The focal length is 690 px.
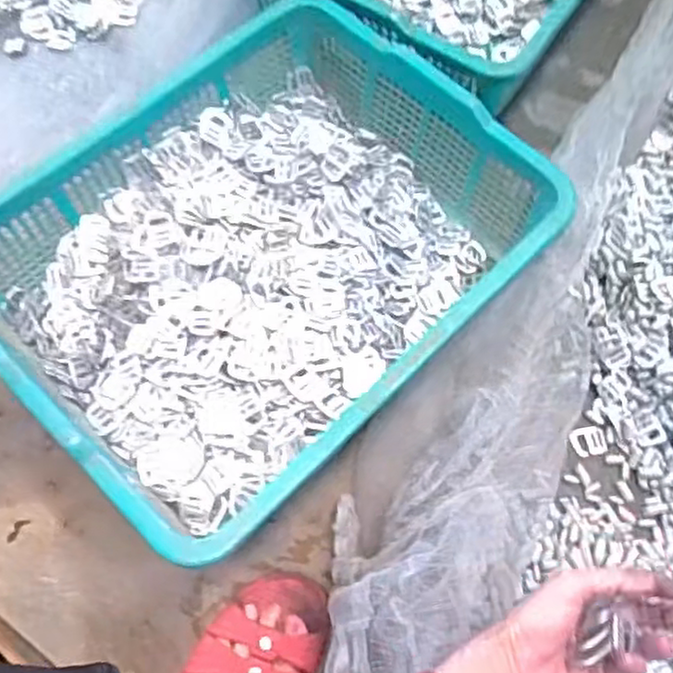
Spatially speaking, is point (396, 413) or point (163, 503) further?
point (396, 413)

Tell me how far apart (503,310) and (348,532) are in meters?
0.250

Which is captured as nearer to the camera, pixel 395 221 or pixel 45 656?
pixel 45 656

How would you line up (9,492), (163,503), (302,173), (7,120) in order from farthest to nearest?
(7,120) → (302,173) → (9,492) → (163,503)

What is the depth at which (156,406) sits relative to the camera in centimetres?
61.1

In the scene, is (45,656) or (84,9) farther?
(84,9)

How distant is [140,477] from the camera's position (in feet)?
1.882

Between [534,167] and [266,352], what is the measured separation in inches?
11.57

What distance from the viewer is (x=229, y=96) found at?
73.8 centimetres

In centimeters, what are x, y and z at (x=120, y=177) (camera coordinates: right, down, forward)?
(-21.2, -15.7, 69.7)

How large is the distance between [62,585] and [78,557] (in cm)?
2.5

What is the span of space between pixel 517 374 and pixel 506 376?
12 mm

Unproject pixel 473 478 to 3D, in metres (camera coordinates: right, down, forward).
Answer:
(0.112, 0.116, 0.562)

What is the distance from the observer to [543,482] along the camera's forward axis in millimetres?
629

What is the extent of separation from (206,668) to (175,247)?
1.203 ft

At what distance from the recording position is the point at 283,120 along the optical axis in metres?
0.734

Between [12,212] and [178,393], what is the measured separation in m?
0.223

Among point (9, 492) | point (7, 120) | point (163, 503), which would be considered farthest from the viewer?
point (7, 120)

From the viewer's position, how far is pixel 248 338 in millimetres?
602

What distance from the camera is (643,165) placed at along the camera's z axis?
77.4 centimetres

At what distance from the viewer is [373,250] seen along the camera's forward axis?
0.684 m

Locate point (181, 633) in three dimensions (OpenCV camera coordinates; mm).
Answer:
(-131, 252, 586)

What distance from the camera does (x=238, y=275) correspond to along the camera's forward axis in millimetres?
630
